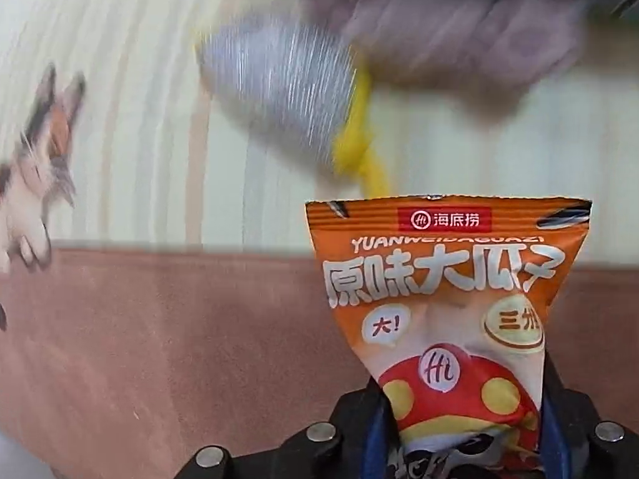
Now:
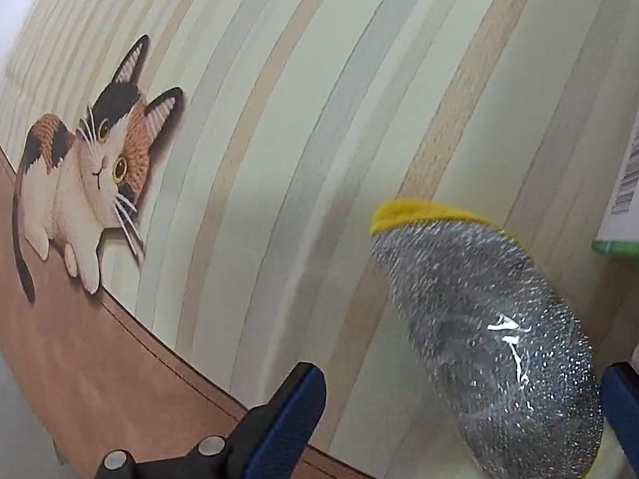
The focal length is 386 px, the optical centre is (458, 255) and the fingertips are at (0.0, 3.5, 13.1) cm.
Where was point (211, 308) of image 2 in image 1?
[112, 192]
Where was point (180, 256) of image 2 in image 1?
[95, 170]
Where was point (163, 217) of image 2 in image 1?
[82, 153]
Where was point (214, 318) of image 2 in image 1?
[115, 198]
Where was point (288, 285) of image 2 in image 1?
[157, 133]
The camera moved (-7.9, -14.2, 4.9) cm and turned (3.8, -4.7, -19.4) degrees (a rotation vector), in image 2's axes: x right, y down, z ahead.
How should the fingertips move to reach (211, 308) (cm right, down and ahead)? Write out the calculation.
Match in image 1: (112, 192)
Lens distortion: too large to triangulate
Depth: about 17.2 cm
Right of the camera: about -13.1 cm
Down from the camera: about 2.8 cm
From the fingertips = (right, down, depth) - fingertips = (-13.1, 2.8, 17.2) - (0.0, 3.5, 13.1) = (-13.1, -0.7, 4.1) cm
If I closed now, would that point be between the fingertips? no
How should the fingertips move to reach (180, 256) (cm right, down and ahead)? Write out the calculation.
Match in image 1: (95, 170)
Lens distortion: too large to triangulate
Depth: about 17.3 cm
Right of the camera: about -15.4 cm
Down from the camera: about 0.0 cm
From the fingertips = (right, down, depth) - fingertips = (-15.4, 0.0, 17.3) - (0.0, 3.5, 13.1) = (-15.4, -3.5, 4.2) cm
If I closed now, would that point be between the fingertips? no
